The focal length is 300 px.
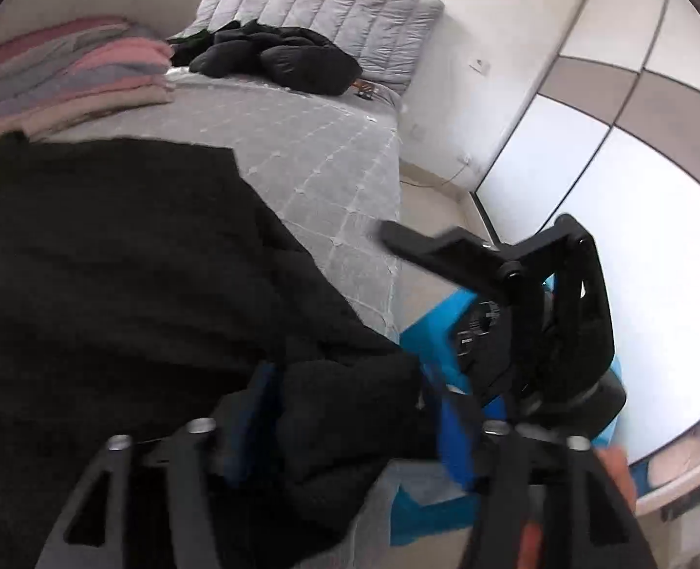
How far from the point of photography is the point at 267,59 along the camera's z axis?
2.645ft

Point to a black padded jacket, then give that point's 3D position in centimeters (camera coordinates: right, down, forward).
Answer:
(279, 61), at (-23.6, -76.3, 80.1)

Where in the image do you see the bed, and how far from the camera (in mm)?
[328, 159], 493 mm

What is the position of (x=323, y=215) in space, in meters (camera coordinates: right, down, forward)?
(-0.032, -0.083, 0.355)

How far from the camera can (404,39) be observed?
112.0cm

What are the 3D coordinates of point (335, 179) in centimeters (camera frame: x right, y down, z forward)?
(-2.1, -16.0, 43.8)

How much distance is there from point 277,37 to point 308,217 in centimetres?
103.8

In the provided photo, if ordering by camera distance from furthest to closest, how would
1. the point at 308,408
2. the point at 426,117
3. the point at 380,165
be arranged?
1. the point at 426,117
2. the point at 380,165
3. the point at 308,408

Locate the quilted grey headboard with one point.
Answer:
(328, 12)

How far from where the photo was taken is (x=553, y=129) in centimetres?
108.0

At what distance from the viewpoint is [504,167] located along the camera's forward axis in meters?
1.473

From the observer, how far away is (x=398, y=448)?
4.43 inches

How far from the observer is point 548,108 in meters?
1.114

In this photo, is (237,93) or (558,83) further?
(558,83)

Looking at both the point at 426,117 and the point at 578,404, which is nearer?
the point at 578,404

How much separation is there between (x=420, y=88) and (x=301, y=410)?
175.1cm

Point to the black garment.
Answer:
(104, 276)

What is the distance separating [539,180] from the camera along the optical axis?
45.92 inches

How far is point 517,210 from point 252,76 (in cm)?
131.8

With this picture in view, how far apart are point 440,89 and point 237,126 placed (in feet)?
4.531

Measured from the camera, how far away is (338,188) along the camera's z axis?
0.417 metres
